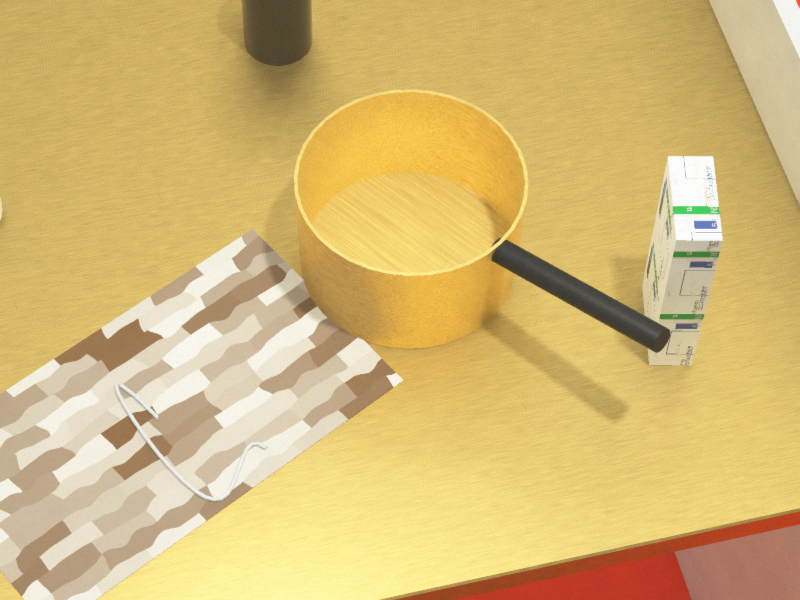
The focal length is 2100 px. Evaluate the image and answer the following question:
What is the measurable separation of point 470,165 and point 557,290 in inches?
8.69

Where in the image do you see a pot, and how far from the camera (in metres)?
(425, 216), 1.904 metres

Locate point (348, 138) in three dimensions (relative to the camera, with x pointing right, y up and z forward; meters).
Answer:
(-0.046, 0.144, 1.866)

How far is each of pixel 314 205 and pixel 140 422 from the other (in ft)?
0.851

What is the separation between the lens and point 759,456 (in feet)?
5.822

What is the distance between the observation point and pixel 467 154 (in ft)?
6.189

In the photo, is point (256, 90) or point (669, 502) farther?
point (256, 90)

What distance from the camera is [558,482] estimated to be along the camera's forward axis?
1.757 m

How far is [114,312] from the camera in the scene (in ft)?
6.052

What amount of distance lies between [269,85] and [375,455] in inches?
16.42

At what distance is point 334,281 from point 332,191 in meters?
0.150

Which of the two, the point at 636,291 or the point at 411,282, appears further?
the point at 636,291

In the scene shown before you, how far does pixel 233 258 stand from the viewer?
1878 mm

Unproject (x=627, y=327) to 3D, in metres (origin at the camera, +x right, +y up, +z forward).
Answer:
(0.182, -0.022, 1.681)

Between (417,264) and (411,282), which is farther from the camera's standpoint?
(417,264)

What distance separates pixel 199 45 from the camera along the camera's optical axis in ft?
6.629

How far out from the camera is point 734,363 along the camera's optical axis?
1.827 meters

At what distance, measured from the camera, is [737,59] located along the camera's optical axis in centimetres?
201.7
